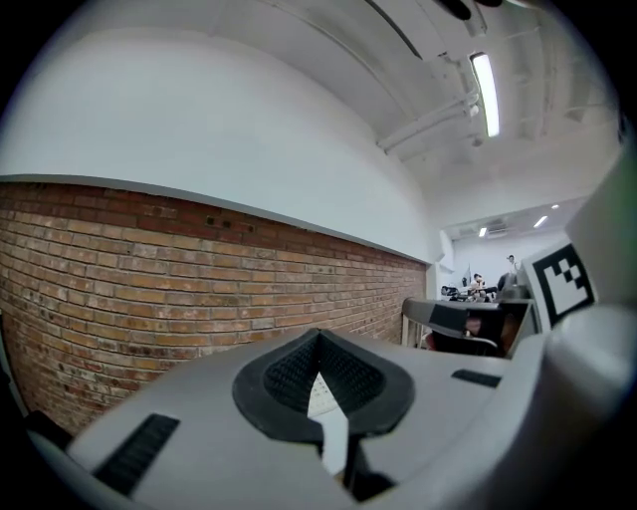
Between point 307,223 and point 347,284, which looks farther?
point 347,284

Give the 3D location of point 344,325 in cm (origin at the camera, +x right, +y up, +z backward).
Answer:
(19.5, -51.4, -102.7)

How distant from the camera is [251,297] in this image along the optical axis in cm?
67.4

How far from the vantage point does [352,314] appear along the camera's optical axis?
1095mm

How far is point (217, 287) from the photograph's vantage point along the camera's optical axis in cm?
58.7

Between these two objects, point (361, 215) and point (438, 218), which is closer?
point (361, 215)

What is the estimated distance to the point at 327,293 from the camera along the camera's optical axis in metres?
0.970

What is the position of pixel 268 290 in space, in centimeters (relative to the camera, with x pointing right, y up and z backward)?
(-25.2, -18.1, -73.0)

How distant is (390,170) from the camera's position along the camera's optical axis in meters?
1.741

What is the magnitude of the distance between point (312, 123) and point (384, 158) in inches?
48.67

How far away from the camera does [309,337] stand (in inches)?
3.73

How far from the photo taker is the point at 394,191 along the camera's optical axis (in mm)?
1666

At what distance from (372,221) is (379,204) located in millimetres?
278

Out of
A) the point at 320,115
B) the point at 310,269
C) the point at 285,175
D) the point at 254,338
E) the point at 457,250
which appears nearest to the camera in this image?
the point at 254,338

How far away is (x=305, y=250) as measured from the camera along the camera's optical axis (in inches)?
35.69

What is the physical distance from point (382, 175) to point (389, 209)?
1.410 ft

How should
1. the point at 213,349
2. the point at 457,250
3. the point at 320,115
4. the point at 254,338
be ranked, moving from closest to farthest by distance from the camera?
1. the point at 213,349
2. the point at 254,338
3. the point at 320,115
4. the point at 457,250

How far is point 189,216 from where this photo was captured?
54.1cm

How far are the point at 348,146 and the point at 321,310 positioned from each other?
1371mm

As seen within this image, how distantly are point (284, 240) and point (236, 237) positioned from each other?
0.258 meters

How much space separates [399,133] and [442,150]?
1.285 m

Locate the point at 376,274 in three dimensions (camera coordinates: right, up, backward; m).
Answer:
(0.560, -0.189, -1.376)

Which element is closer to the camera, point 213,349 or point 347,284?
point 213,349
